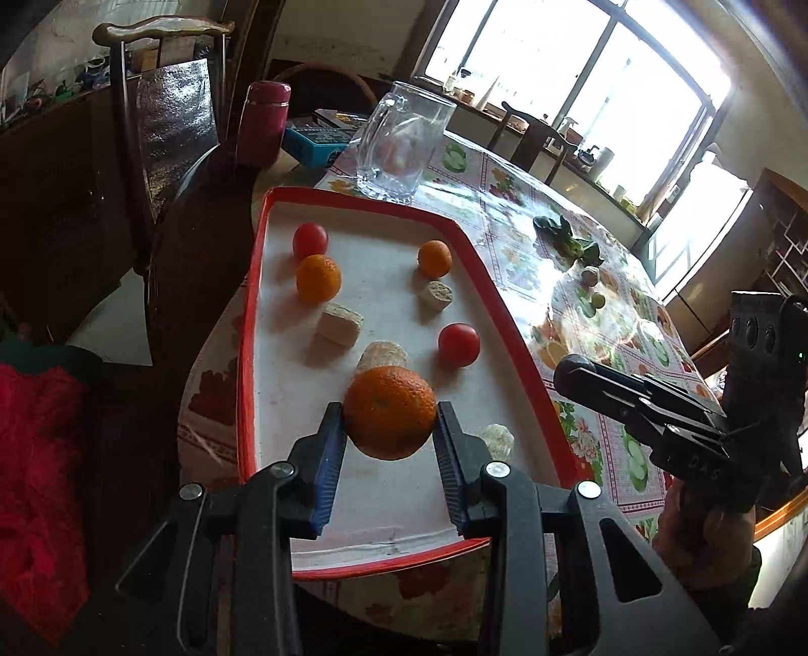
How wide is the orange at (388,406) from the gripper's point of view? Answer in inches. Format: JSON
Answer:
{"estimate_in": 1.3}
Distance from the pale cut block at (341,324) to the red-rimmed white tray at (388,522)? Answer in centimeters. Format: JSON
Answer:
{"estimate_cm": 12.4}
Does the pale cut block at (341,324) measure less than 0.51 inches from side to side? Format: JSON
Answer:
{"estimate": false}
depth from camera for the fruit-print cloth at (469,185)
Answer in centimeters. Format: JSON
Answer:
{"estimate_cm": 49.0}
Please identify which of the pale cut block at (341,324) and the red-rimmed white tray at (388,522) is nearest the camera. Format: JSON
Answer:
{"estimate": "red-rimmed white tray"}
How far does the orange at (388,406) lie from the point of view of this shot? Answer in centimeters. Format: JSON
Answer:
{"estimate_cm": 10.4}
